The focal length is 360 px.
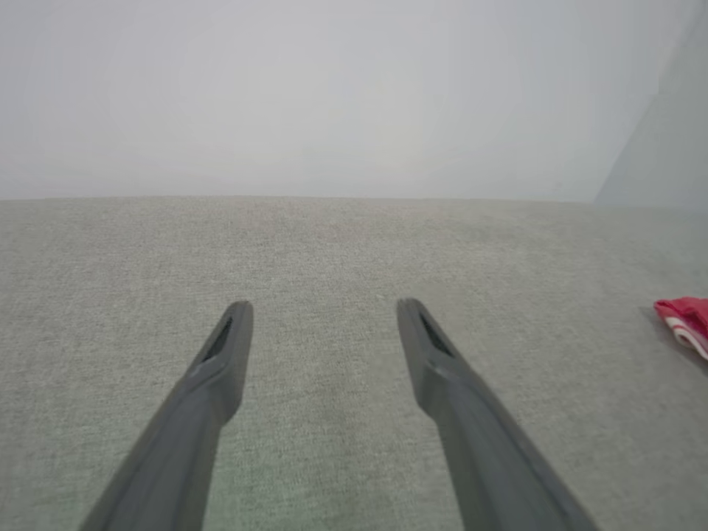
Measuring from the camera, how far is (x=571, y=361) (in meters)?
0.204

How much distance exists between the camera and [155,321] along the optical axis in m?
0.186

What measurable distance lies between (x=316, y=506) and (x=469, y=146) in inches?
21.56

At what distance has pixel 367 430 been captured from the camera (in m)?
0.155

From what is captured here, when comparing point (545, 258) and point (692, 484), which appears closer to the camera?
point (692, 484)

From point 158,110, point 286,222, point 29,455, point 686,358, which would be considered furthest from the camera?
point 158,110

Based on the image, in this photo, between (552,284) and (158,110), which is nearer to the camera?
(552,284)

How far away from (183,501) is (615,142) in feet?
2.666

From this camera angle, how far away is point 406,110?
503 millimetres

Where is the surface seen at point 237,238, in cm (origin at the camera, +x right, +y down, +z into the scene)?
(-8.6, -2.1, 26.4)

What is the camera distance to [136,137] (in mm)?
416

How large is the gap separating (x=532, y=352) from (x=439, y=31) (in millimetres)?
424

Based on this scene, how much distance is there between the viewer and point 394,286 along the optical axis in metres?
0.235

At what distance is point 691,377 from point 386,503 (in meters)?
0.189

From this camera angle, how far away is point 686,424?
0.183m

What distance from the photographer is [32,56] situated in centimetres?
33.9

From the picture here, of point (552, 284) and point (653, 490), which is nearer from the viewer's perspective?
point (653, 490)

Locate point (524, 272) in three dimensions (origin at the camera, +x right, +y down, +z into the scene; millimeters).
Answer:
(121, 4, 269)

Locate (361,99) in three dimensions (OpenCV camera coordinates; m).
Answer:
(0.010, -0.221, 0.475)

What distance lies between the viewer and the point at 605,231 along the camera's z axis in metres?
0.359

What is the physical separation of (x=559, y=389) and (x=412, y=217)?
18.3cm

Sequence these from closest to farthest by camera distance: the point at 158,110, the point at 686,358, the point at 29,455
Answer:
the point at 29,455 < the point at 686,358 < the point at 158,110
